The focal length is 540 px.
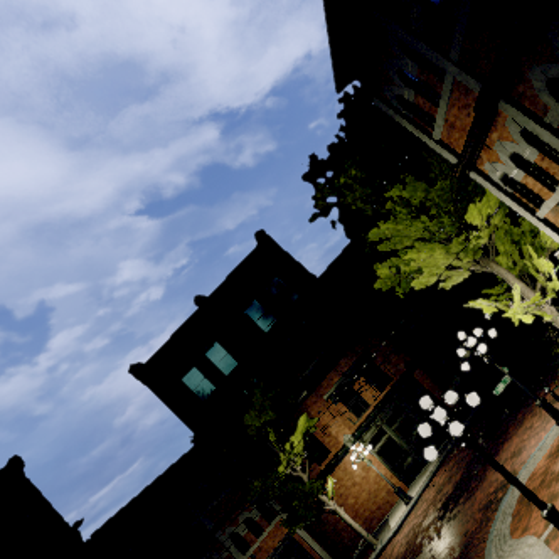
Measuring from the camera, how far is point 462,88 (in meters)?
9.12

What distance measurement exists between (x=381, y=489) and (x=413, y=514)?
4665 mm

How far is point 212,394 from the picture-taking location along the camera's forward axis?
31280mm

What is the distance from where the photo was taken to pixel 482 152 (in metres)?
10.4

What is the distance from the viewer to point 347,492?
2887 cm

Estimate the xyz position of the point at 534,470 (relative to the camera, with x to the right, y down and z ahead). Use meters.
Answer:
(6.97, 5.13, 14.21)

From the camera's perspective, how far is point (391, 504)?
28.3m

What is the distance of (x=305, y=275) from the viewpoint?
3137cm

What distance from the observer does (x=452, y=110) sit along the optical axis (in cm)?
1001

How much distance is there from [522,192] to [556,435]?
740cm

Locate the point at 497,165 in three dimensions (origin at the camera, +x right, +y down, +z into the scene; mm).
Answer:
(4503, -2355, 10379)

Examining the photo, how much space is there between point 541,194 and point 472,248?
131 inches

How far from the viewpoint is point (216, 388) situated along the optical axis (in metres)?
31.3

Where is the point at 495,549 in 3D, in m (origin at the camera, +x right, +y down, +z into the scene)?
(5.27, 6.43, 12.89)

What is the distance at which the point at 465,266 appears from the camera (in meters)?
13.9
